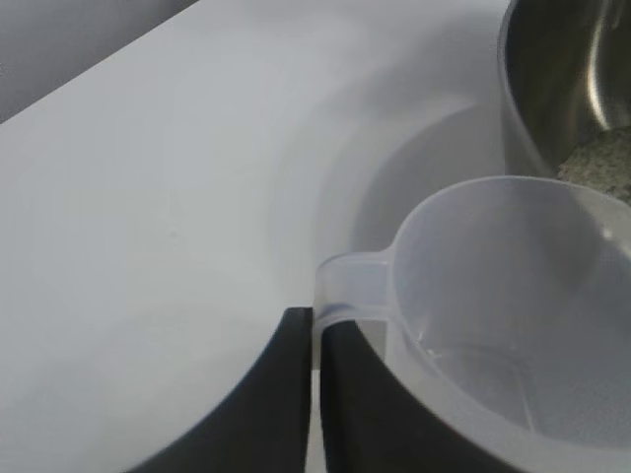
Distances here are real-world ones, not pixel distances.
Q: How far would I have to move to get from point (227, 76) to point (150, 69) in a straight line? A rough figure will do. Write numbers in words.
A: five centimetres
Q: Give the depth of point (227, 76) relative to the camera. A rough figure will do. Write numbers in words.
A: thirty-five centimetres
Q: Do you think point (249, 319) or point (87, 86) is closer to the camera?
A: point (249, 319)
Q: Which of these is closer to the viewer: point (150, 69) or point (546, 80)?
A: point (546, 80)
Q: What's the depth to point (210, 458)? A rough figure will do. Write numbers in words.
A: six centimetres
